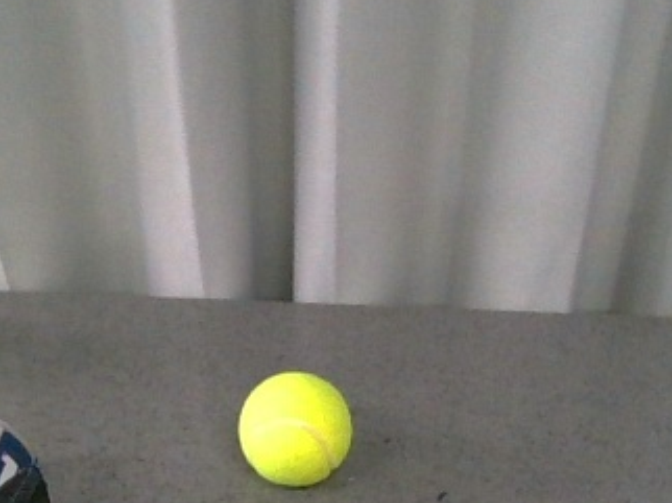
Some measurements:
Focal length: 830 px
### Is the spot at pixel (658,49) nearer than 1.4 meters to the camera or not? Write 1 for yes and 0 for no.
1

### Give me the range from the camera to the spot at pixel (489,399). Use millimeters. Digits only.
583

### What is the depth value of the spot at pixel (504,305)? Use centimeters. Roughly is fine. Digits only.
71

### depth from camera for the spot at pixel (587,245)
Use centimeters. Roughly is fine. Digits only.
70

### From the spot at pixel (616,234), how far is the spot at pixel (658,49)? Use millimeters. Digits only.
154

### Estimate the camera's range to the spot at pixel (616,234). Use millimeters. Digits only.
706

